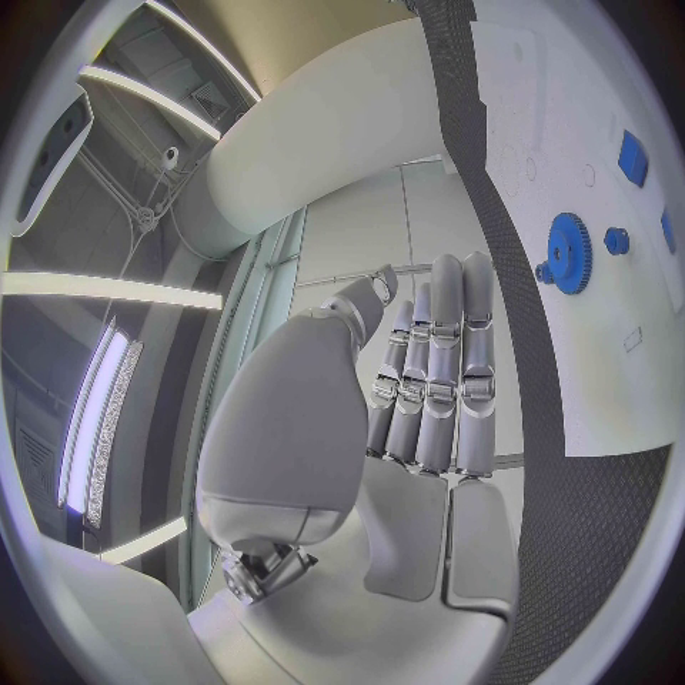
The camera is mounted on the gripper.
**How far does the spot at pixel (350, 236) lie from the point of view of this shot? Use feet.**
4.7

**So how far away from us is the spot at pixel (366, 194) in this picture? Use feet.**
5.0

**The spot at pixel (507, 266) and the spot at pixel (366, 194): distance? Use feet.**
5.2

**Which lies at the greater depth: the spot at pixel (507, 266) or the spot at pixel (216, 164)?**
spot at pixel (216, 164)

